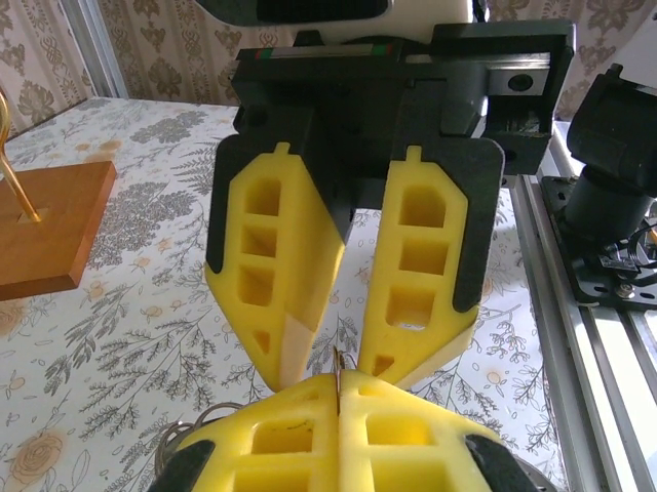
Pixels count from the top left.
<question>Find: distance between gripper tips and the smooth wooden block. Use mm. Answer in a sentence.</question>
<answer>Distance from the claw tips to the smooth wooden block is estimated at 377 millimeters.</answer>
